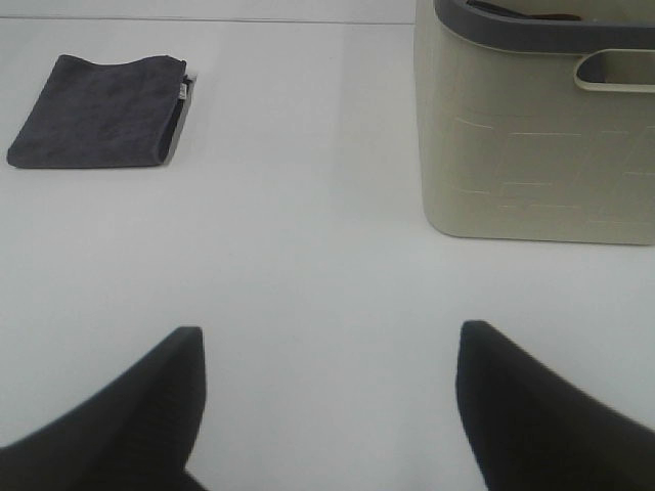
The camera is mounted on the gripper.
Input: Which one is deeper in the image, the surface at (200, 153) or the surface at (286, 294)?
Output: surface at (200, 153)
Input: Let me know the depth of the surface at (108, 248). In millimetres, please.
Output: 447
Input: Any idea how far the surface at (200, 153) is from the surface at (121, 250)? In millimetres, please.
Output: 132
Input: Can you estimate how far the surface at (286, 294) is from the surface at (390, 382)? In millimetres, please.
Output: 108
Input: Which is closer to where the photo was taken from, the surface at (336, 467) or the surface at (121, 250)?
Output: surface at (336, 467)
Input: the surface at (62, 108) or the surface at (390, 382) nearer to camera
Output: surface at (390, 382)
